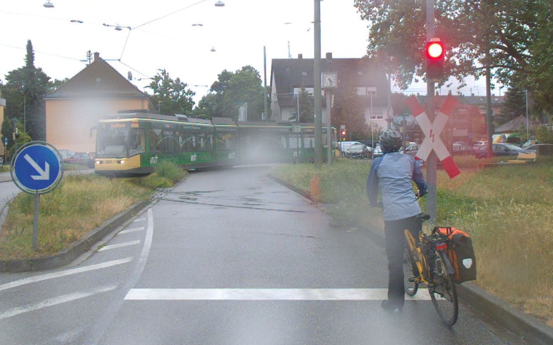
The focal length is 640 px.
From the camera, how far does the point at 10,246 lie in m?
8.59

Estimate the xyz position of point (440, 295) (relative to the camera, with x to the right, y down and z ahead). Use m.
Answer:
(1.45, 1.04, 5.80)

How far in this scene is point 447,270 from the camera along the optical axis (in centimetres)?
544

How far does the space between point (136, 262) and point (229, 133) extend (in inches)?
1456

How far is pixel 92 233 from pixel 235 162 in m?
35.9

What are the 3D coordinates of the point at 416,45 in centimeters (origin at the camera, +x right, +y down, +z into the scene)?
(732, -631, 3358)

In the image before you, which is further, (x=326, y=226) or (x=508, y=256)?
(x=326, y=226)

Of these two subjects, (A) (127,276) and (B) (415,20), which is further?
(B) (415,20)

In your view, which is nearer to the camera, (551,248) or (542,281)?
(542,281)

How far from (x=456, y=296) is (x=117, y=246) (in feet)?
17.1

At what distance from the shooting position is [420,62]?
125 ft

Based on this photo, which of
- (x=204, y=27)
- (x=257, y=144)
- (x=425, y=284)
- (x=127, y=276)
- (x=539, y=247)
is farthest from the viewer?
(x=257, y=144)

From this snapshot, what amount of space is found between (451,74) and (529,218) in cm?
3079

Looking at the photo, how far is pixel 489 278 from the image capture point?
684cm

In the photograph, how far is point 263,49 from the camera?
69.4 metres

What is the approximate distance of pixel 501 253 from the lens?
7.41m

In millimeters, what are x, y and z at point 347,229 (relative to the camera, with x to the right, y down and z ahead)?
(1302, 996, 11889)

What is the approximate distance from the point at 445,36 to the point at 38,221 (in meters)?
26.9

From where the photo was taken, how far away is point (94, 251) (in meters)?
9.06

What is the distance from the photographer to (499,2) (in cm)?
3139

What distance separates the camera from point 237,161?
46137mm

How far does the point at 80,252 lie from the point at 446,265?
5.31 metres

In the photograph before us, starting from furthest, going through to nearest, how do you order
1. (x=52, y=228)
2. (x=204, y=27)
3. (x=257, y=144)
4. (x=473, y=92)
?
(x=257, y=144) > (x=204, y=27) > (x=52, y=228) > (x=473, y=92)
